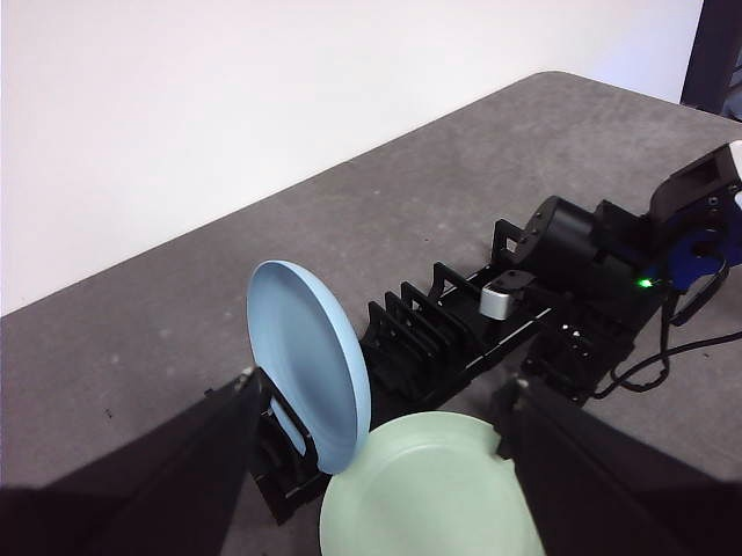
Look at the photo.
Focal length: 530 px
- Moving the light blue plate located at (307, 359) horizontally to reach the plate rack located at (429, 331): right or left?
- right
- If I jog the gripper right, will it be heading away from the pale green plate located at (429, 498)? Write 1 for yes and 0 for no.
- 0
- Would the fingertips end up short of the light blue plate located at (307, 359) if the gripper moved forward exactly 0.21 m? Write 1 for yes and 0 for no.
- 1
